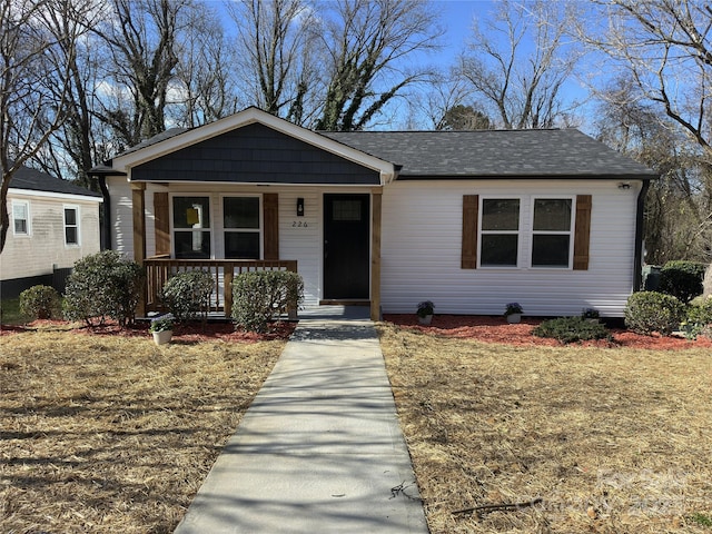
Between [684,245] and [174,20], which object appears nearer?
[684,245]

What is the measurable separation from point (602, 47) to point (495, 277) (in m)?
5.08

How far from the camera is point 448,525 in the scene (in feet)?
8.52

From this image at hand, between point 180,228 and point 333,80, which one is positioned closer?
point 180,228

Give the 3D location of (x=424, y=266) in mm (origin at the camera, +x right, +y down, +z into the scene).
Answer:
(1296, -11, 9109)

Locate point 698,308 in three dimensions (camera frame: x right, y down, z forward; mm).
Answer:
(5523, 674, 7762)

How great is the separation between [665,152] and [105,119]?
26.0 meters

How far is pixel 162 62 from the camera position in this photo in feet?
79.5

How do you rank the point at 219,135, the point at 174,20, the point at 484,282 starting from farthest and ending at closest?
the point at 174,20 > the point at 484,282 > the point at 219,135

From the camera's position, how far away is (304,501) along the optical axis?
2791mm

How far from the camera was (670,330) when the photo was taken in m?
7.89

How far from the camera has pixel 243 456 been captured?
336cm

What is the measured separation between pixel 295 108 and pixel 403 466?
84.1 ft

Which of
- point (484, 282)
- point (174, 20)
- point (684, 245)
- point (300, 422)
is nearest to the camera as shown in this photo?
point (300, 422)

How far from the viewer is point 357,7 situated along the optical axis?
85.1 feet

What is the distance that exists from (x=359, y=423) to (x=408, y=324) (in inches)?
181

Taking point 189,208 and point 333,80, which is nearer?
point 189,208

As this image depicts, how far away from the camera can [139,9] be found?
23.0 m

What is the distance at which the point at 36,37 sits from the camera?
7.97m

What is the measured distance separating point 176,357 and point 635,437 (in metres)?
4.92

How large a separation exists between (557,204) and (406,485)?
722 centimetres

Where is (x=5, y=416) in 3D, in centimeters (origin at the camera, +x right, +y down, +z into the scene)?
(-293, 125, 402)

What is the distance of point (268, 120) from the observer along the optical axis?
7164 millimetres
